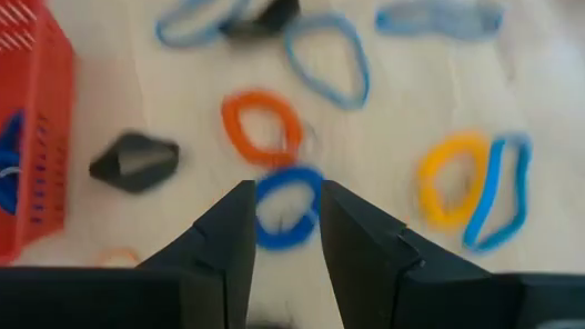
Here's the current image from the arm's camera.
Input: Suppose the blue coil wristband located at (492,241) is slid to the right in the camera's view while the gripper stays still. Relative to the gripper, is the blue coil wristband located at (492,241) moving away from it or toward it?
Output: away from it
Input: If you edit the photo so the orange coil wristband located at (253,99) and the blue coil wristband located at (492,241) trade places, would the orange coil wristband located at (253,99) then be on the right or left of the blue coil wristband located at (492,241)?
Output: right
